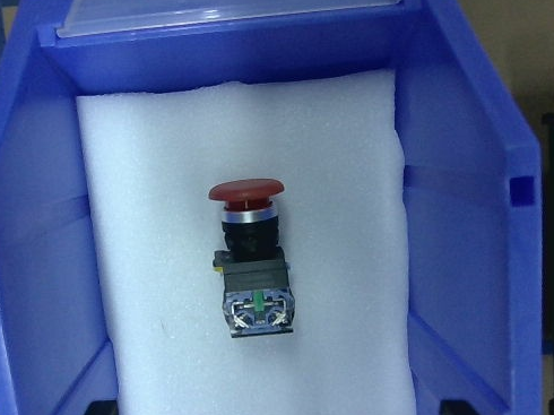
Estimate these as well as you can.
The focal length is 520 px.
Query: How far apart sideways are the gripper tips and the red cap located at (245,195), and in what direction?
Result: left 12 mm
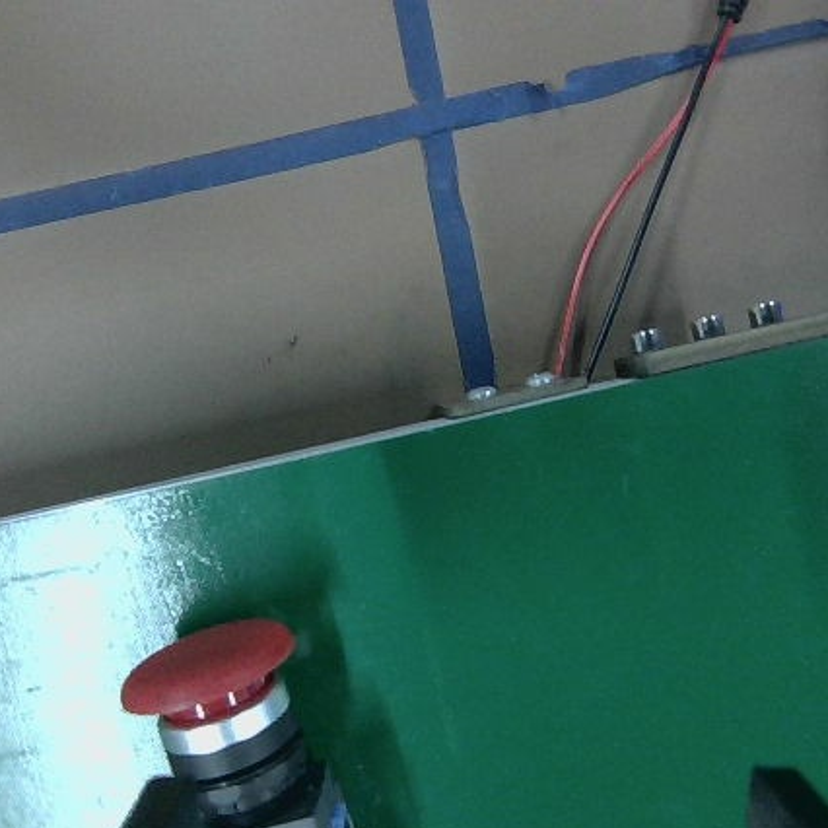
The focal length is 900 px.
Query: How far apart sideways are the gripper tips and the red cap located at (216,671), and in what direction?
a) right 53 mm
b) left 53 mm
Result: b
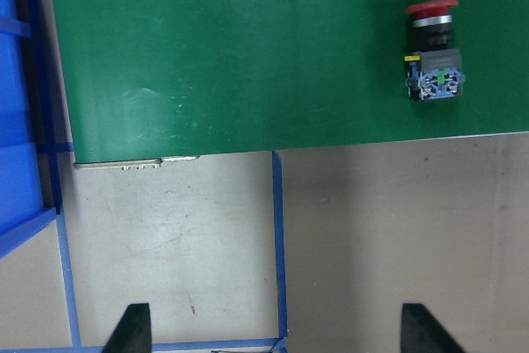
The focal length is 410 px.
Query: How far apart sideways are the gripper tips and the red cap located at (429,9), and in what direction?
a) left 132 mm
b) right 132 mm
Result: b
